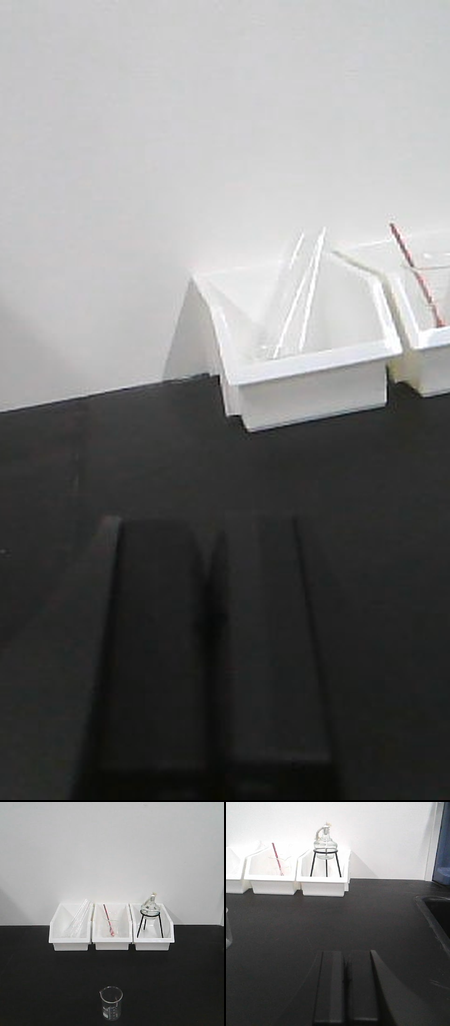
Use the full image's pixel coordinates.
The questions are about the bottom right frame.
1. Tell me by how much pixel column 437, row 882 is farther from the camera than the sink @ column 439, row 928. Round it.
30 cm
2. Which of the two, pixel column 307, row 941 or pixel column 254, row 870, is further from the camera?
Pixel column 254, row 870
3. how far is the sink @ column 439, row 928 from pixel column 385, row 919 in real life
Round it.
13 cm
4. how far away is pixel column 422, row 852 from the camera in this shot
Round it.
85 cm
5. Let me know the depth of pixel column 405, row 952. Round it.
46 cm
